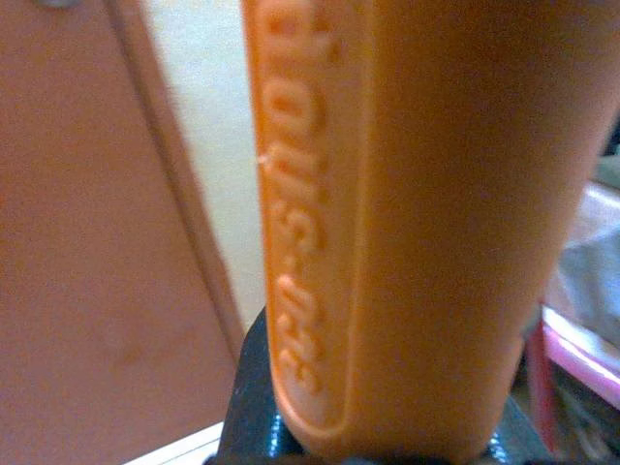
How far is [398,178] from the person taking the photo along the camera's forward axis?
43mm

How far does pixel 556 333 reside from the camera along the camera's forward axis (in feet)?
2.044

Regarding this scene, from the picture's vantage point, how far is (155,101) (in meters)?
0.536

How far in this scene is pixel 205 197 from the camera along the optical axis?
0.642m

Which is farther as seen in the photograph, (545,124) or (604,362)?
(604,362)

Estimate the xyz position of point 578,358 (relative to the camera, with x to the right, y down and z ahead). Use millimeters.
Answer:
(406, 194, 600)

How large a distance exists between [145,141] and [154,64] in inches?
4.27

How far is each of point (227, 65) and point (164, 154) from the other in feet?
0.526

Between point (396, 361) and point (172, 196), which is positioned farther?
point (172, 196)

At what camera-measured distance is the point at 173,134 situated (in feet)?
1.865

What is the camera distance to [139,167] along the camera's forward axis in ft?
1.887

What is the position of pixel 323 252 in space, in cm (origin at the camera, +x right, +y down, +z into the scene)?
(0.1, 0.2, 5.1)

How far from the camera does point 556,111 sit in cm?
4.0

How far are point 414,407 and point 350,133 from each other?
39mm

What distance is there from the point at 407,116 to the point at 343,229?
1.5 centimetres

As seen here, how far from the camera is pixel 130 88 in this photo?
517 millimetres

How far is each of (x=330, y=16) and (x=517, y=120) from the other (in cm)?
2.2

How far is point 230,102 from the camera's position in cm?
57.5

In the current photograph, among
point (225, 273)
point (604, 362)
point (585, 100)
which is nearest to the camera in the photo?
point (585, 100)

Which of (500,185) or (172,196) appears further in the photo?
(172,196)

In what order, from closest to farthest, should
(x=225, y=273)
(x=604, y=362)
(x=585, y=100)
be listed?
(x=585, y=100) → (x=604, y=362) → (x=225, y=273)

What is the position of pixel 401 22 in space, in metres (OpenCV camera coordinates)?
(0.008, -0.020, 0.037)

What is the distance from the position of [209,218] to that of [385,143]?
2.132ft
